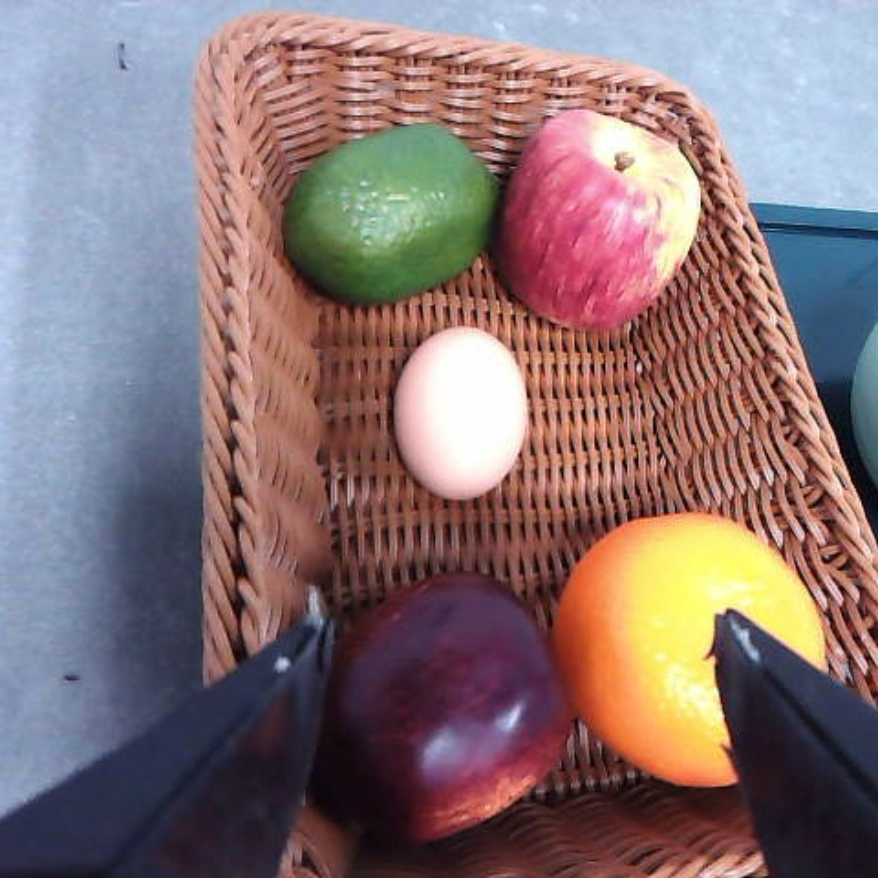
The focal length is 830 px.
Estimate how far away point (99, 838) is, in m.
0.07
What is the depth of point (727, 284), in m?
0.31
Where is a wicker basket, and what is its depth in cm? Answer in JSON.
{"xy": [683, 410], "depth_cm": 32.0}
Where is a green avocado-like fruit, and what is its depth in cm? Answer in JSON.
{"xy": [390, 214], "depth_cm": 27.0}
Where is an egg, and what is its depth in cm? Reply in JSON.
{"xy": [460, 401], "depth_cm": 26.1}
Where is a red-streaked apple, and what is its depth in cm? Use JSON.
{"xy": [602, 205], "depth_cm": 27.8}
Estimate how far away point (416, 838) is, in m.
0.20
